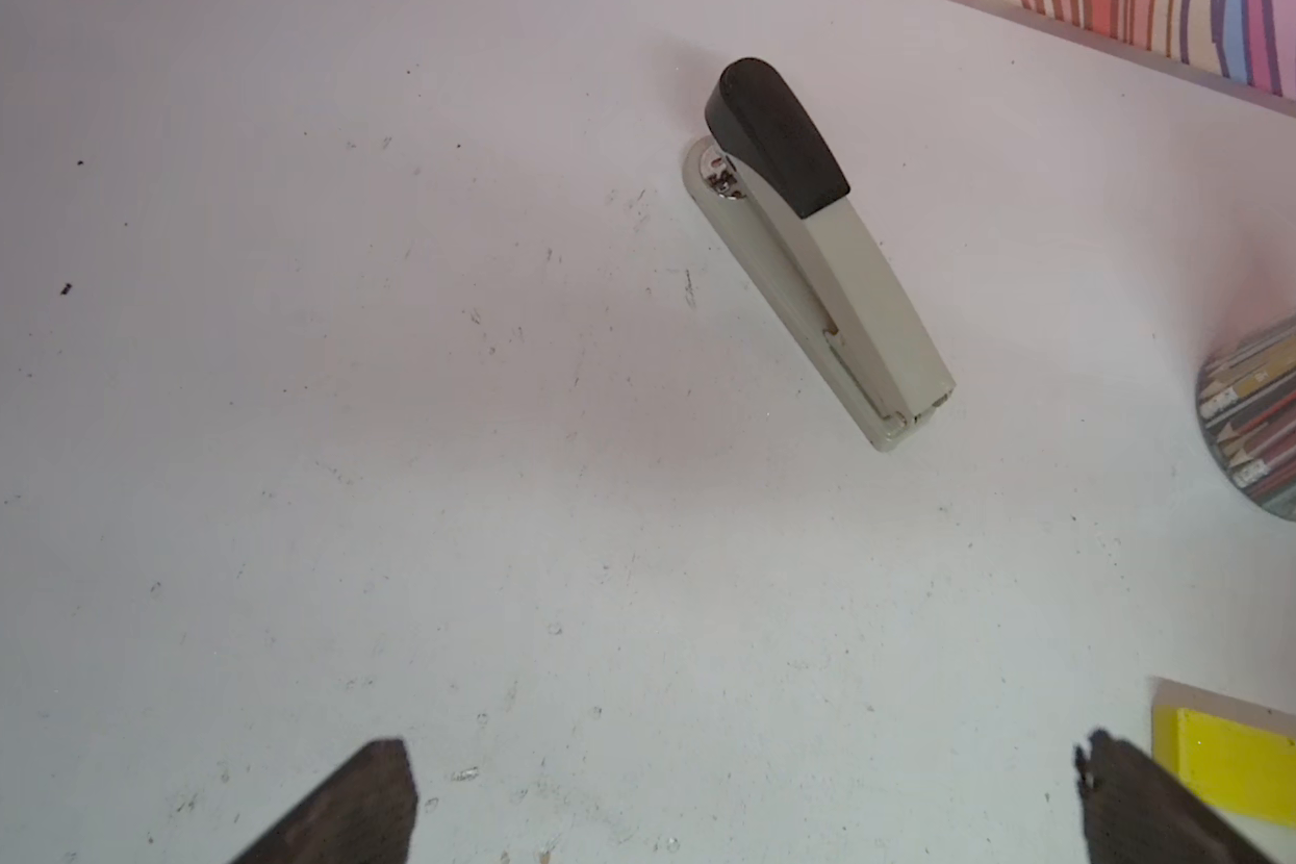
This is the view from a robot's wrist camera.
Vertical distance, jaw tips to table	15 centimeters
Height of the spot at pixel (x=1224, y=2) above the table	2 centimeters
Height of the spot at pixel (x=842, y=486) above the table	0 centimeters
